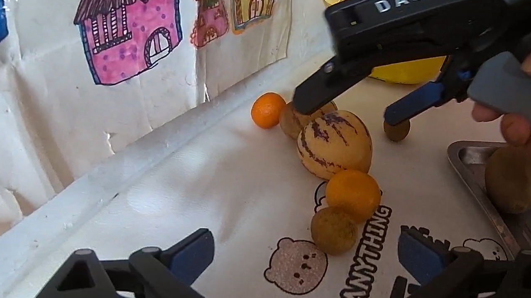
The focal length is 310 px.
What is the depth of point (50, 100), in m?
0.112
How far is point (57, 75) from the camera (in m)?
0.113
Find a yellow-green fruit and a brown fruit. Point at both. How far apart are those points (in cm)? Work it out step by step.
Yellow-green fruit: pixel (336, 142), depth: about 20.3 cm
Brown fruit: pixel (334, 230), depth: about 16.5 cm
Gap across the image: about 5.0 cm
Depth gap = 20.3 - 16.5 = 3.8 cm
Total distance = sqrt(gap across the image^2 + depth gap^2) = sqrt(5.0^2 + 3.8^2) = 6.3 cm
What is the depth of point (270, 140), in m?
0.262
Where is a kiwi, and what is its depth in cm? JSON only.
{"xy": [513, 176], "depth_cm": 20.2}
